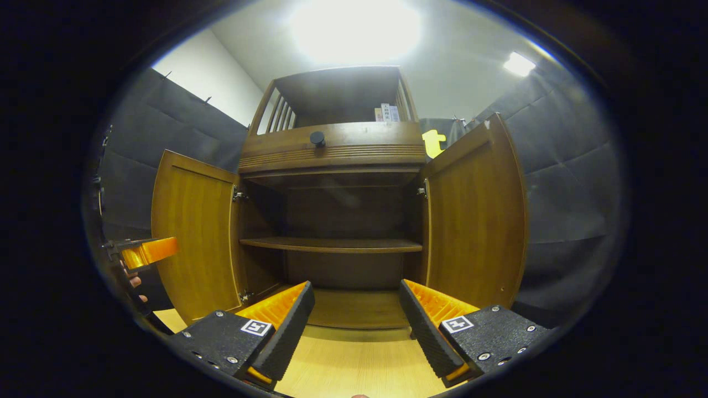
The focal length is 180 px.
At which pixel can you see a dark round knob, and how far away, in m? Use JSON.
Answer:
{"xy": [317, 139], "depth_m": 0.417}

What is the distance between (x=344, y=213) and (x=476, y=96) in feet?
5.315

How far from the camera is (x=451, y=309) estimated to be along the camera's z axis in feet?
0.265

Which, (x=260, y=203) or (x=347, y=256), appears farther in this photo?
(x=347, y=256)

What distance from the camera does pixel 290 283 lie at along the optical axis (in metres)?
0.761

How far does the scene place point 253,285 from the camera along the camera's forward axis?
48.0 centimetres

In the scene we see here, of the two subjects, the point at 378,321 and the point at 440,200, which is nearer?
the point at 440,200

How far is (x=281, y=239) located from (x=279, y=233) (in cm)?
20.4

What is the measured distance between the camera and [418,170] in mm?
428

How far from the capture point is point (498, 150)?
0.532 ft

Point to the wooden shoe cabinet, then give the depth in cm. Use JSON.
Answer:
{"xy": [337, 152], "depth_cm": 44.5}

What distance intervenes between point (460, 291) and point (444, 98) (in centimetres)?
175.1

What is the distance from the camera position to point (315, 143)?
1.497ft

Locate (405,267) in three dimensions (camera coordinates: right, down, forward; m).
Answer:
(0.212, 0.310, 0.684)

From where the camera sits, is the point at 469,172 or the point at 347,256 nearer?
the point at 469,172

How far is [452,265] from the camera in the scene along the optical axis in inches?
10.61

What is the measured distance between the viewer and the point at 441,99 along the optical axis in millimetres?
1224

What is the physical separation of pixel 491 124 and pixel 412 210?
426 mm

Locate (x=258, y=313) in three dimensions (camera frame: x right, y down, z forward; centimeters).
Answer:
(-6.3, 8.1, 8.1)
